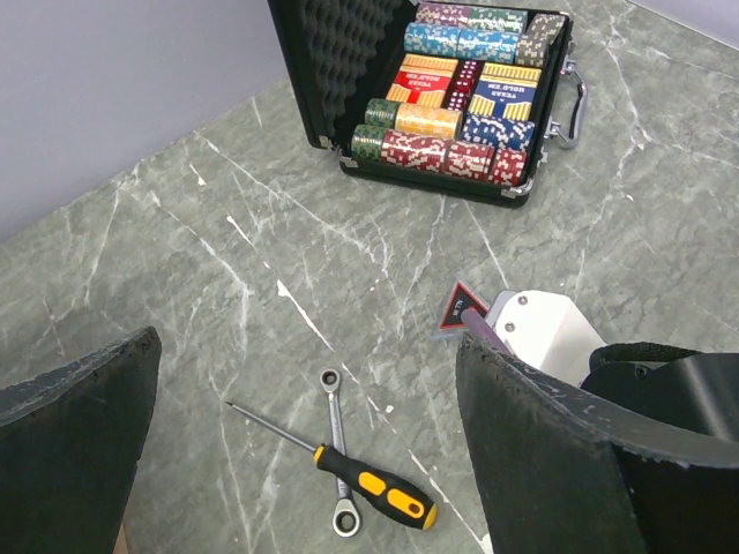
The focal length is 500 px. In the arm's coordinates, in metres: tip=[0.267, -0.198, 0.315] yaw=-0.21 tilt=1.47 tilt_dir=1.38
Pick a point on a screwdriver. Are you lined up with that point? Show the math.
Screwdriver: at (392, 495)
Where the gripper would land if lowered straight down: (370, 501)
Gap right in the image ~ 0.017 m
Gap up in the image ~ 0.002 m
Image right, in the arm's axes = (cos(yaw), sin(yaw)) = (cos(-0.21), sin(-0.21)) = (0.978, -0.208)
Image up, in the arm's axes = (-sin(yaw), cos(yaw)) = (0.208, 0.978)
Move = gap right * image right + gap up * image up = 0.017 * (0.978, -0.208) + 0.002 * (0.208, 0.978) = (0.017, -0.002) m
Target = tip + move = (0.267, -0.198) + (0.017, -0.002) = (0.284, -0.200) m
Distance to move = sqrt(0.017**2 + (-0.002)**2) = 0.017 m
Lined up (within 0.02 m)? 0.017 < 0.02, so yes
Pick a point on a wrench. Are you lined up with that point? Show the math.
Wrench: at (344, 516)
Where the gripper would land if lowered straight down: (370, 501)
Gap right in the image ~ -0.023 m
Gap up in the image ~ -0.008 m
Image right, in the arm's axes = (cos(yaw), sin(yaw)) = (cos(-0.21), sin(-0.21)) = (0.978, -0.208)
Image up, in the arm's axes = (-sin(yaw), cos(yaw)) = (0.208, 0.978)
Move = gap right * image right + gap up * image up = -0.023 * (0.978, -0.208) + (-0.008) * (0.208, 0.978) = (-0.024, -0.003) m
Target = tip + move = (0.267, -0.198) + (-0.024, -0.003) = (0.243, -0.201) m
Distance to move = sqrt((-0.024)**2 + (-0.003)**2) = 0.024 m
Lined up (within 0.02 m)? 0.024 >= 0.02, so no
